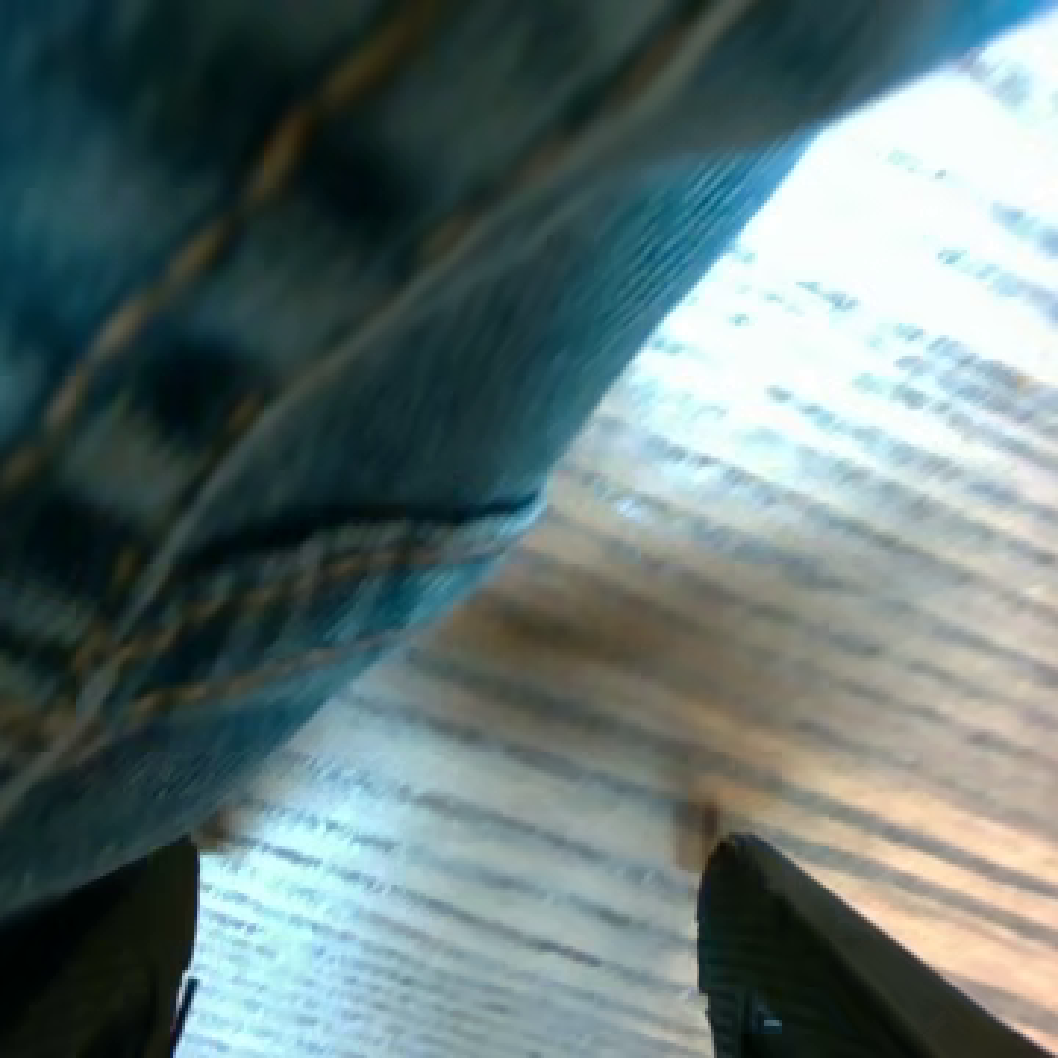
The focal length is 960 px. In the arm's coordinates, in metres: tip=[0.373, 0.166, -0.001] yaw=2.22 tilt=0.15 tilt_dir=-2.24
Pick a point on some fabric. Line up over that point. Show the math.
Fabric: pixel (83, 321)
Spot straight below the gripper: (448, 829)
Error right in the picture ≈ -0.029 m
Error up in the picture ≈ 0.053 m
Picture right, in the arm's axes = (cos(yaw), sin(yaw)) = (cos(2.22), sin(2.22)) = (-0.605, 0.797)
Picture up, in the arm's axes = (-sin(yaw), cos(yaw)) = (-0.797, -0.605)
Move = error right × picture right + error up × picture up = -0.029 × (-0.605, 0.797) + 0.053 × (-0.797, -0.605) = (-0.025, -0.055) m
Target = tip + move = (0.373, 0.166) + (-0.025, -0.055) = (0.348, 0.111) m
Distance to move = √((-0.025)² + (-0.055)²) = 0.060 m
Lined up before the move (within 0.02 m)? 0.060 ≥ 0.02, so no
